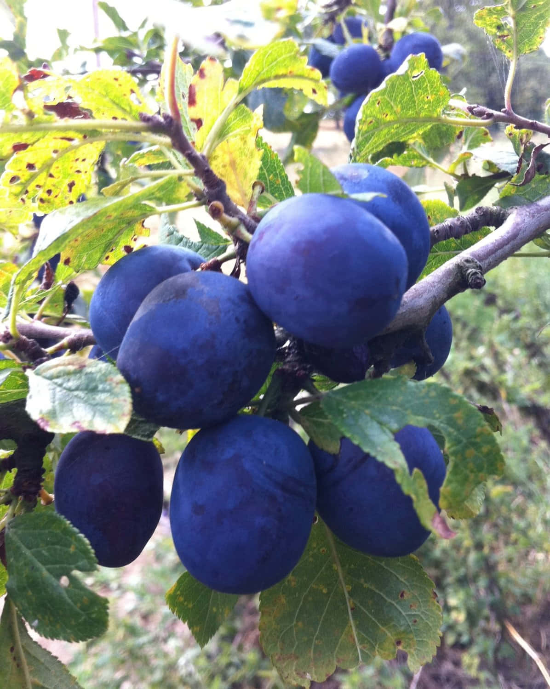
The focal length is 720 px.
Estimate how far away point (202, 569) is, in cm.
16.4
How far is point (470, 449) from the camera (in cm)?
15.6
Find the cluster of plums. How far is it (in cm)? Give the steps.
Position in the image: (227, 367)
Endpoints: (123, 563), (389, 174)
Size in pixels = sqrt((389 - 123)**2 + (563 - 174)**2) = 471 px
Actual size ~ 10.6 cm
Depth = focal length * actual size / size in pixels = 720 * 10.6 / 471 = 16.2 cm
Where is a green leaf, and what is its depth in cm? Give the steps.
Position in the image: (421, 409)
Endpoints: (333, 390), (497, 475)
Size in pixels = sqrt((497 - 333)**2 + (475 - 390)**2) = 185 px
Actual size ~ 4.0 cm
Depth = focal length * actual size / size in pixels = 720 * 4.0 / 185 = 15.6 cm
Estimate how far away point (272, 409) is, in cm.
17.9
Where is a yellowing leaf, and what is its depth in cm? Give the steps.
Position in the image: (238, 154)
Endpoints: (235, 202), (243, 105)
Size in pixels = sqrt((243 - 235)**2 + (202 - 105)**2) = 97 px
Actual size ~ 2.5 cm
Depth = focal length * actual size / size in pixels = 720 * 2.5 / 97 = 18.6 cm
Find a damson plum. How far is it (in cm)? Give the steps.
Position in the image: (243, 504)
Endpoints: (226, 592), (259, 417)
Size in pixels = sqrt((259 - 226)**2 + (592 - 417)**2) = 178 px
Actual size ~ 4.0 cm
Depth = focal length * actual size / size in pixels = 720 * 4.0 / 178 = 16.2 cm
